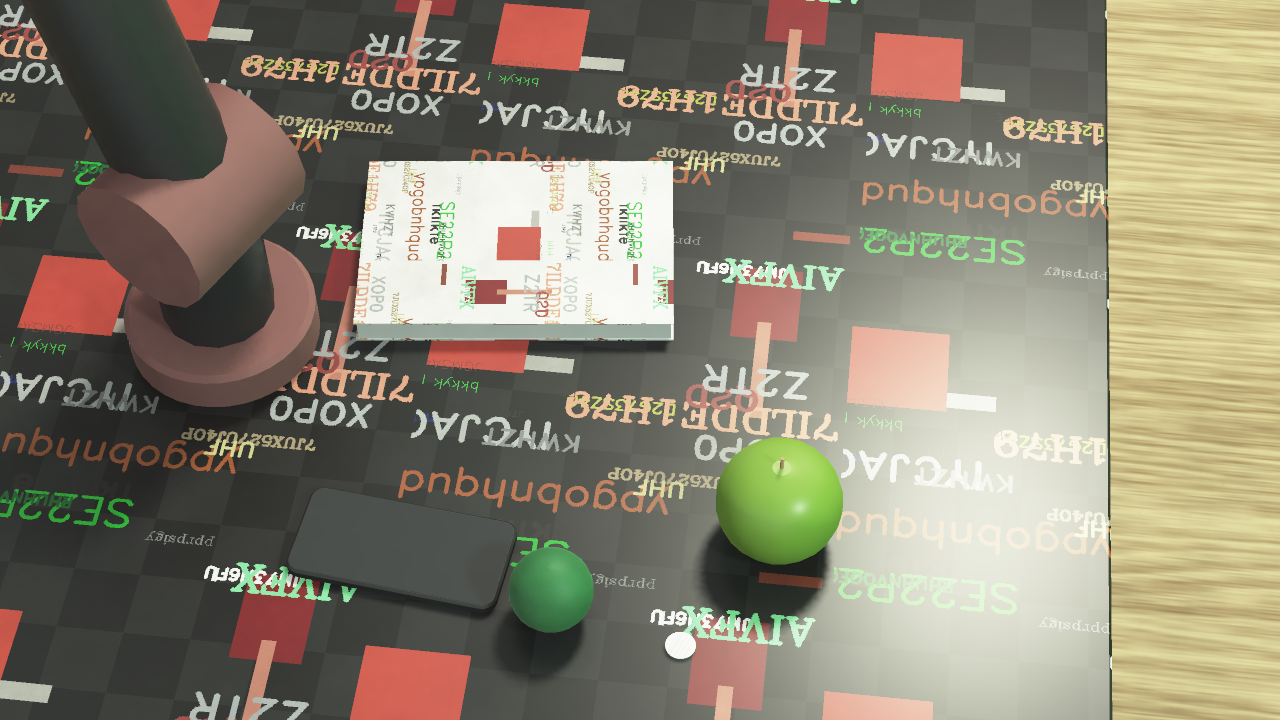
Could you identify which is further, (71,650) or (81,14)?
(71,650)

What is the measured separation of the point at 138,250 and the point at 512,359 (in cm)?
27.6

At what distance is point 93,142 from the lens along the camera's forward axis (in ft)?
5.71

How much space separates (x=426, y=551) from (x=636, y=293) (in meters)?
0.25

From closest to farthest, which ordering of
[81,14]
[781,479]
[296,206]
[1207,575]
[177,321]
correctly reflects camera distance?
[81,14], [781,479], [177,321], [296,206], [1207,575]

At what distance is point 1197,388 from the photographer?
235.7 centimetres

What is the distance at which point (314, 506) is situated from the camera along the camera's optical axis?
5.020 feet

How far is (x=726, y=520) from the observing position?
1.48 m

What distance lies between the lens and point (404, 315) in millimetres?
1613

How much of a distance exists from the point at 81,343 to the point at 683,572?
463mm

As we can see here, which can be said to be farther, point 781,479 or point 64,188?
point 64,188

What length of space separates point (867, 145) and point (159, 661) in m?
0.65

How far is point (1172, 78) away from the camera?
8.601 ft

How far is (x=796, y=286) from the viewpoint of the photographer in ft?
5.42

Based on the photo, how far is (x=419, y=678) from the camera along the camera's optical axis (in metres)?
1.46

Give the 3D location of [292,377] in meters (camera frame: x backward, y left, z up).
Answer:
(-1.598, 0.241, -0.012)

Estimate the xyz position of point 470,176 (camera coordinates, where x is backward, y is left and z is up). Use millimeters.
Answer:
(-1692, 124, 135)
